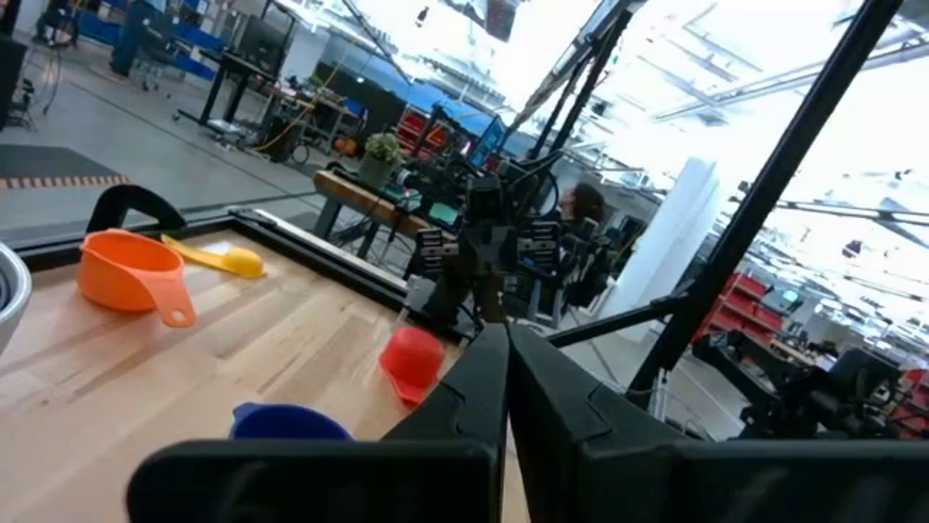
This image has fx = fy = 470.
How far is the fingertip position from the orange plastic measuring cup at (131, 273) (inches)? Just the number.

17

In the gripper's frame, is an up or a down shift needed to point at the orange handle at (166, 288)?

down

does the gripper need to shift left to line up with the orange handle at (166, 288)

yes

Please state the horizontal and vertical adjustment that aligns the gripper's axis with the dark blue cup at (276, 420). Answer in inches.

left: 6, down: 6

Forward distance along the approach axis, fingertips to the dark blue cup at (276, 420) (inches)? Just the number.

7

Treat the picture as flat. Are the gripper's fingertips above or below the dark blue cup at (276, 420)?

above

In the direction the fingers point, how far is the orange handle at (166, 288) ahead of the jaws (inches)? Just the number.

11

